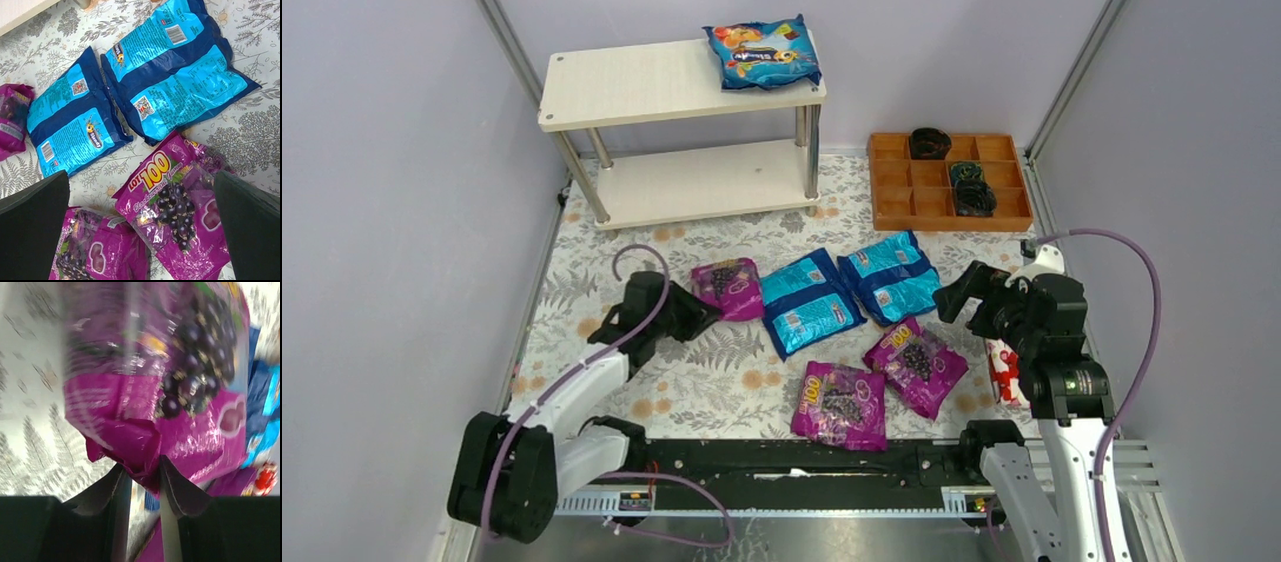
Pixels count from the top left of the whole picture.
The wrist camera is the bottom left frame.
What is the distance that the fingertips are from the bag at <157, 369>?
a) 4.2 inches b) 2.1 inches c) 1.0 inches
b

